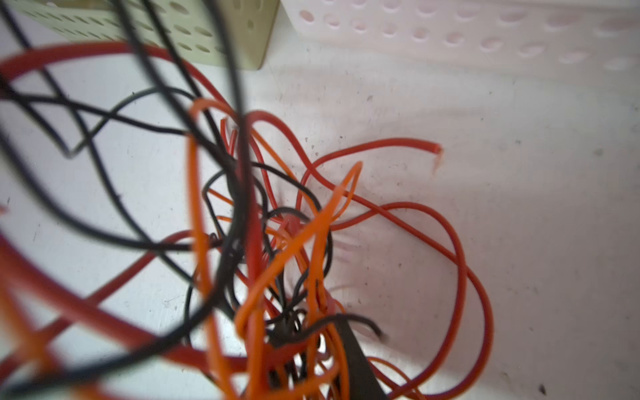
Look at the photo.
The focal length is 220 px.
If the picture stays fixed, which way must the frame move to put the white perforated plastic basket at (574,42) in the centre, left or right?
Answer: right
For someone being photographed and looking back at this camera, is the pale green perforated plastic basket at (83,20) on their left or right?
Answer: right
